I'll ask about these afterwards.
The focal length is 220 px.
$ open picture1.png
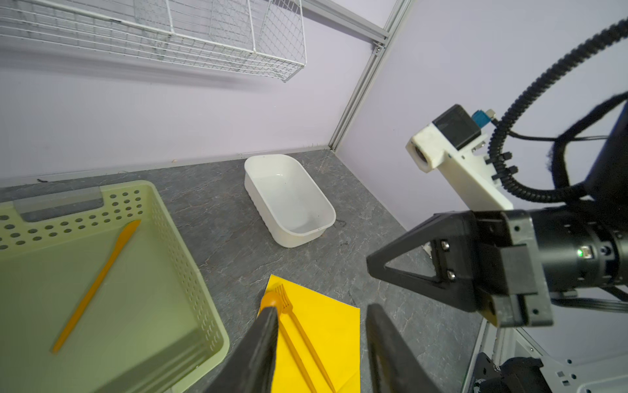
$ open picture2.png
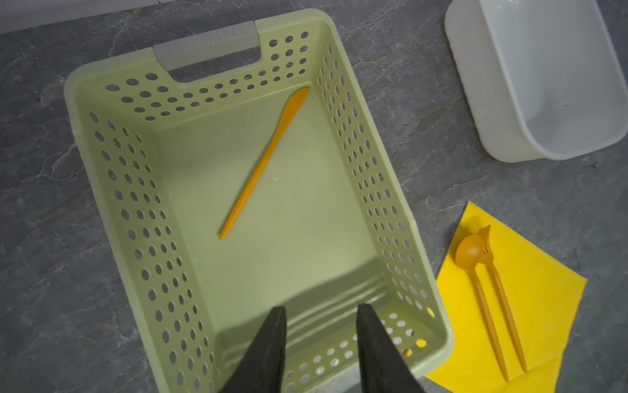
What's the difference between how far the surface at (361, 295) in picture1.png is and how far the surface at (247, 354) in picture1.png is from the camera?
42.1 centimeters
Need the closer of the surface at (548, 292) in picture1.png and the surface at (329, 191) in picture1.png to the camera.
The surface at (548, 292) in picture1.png
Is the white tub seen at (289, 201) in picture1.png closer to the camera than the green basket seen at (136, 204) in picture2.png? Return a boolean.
False
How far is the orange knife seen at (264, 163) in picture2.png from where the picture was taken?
24.8 centimeters
